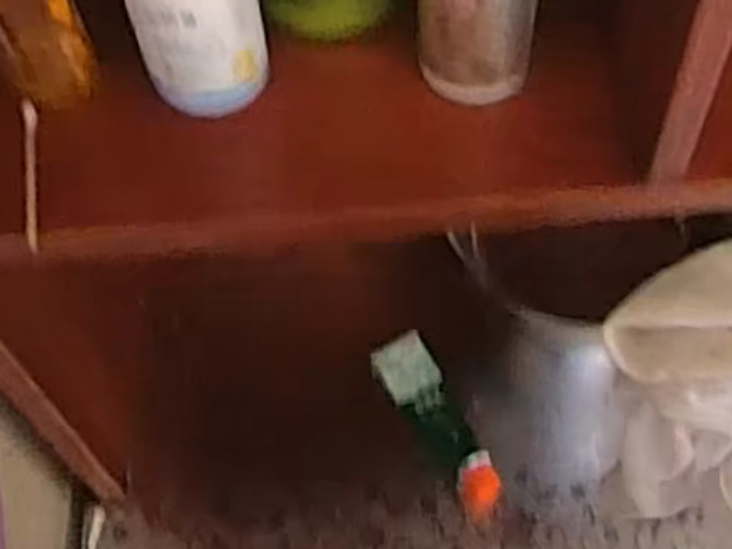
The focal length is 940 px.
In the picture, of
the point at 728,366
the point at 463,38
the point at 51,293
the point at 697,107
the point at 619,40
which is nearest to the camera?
the point at 728,366

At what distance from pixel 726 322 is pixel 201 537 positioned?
52.2 cm

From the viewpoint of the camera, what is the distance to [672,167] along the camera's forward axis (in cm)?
47.4

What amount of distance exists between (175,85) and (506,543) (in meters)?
0.433

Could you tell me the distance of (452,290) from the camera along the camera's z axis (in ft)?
2.574

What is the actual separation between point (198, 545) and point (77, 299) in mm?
212

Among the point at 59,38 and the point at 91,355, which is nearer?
the point at 59,38

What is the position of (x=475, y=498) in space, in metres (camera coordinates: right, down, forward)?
(0.086, 0.178, 0.730)

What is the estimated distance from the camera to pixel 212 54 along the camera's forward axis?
490 mm

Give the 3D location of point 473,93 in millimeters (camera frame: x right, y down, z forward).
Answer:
(60, -100, 523)

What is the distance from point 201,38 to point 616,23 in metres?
0.242

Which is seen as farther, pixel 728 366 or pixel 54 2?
pixel 54 2

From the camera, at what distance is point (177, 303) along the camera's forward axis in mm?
846

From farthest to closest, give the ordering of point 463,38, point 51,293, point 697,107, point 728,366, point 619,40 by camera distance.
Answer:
point 51,293 > point 619,40 > point 463,38 > point 697,107 > point 728,366

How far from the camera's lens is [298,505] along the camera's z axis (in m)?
0.753

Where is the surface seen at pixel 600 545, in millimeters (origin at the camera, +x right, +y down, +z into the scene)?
(185, 213, 717)

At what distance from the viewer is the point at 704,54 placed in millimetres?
418

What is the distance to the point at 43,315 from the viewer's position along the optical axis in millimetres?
715

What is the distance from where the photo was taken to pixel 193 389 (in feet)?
2.614

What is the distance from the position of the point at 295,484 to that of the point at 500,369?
19.4 cm

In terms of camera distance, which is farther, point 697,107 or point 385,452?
point 385,452

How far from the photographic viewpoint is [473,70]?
50.8cm

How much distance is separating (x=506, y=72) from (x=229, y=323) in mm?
431
